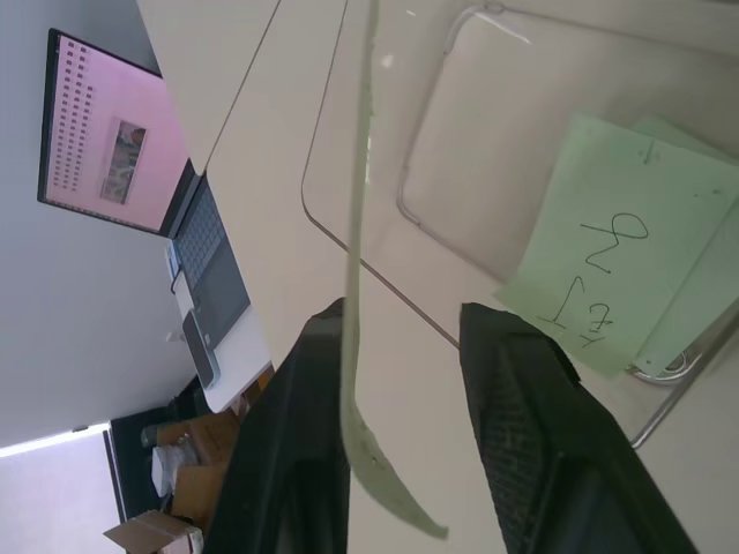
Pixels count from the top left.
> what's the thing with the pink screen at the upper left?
an open laptop
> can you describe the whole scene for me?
a dark two-fingered gripper is over a pale surface, with a thin green strip seen edge-on by its left finger. to the right, pale green paper notes with dark handwritten marks lie in or on a clear container. in the background there's an open laptop on a white table, with some cardboard boxes at the lower left.
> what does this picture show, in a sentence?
a close-up from a gripper's camera shows its dark fingers near pale green notes with handwriting, with a laptop and cardboard boxes in the background.
> Not the pixel distance, the real one: how far is the pale green note at [599, 264] from the spot at pixel [385, 184], in centimetres? Round it. Return JSON.
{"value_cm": 12}
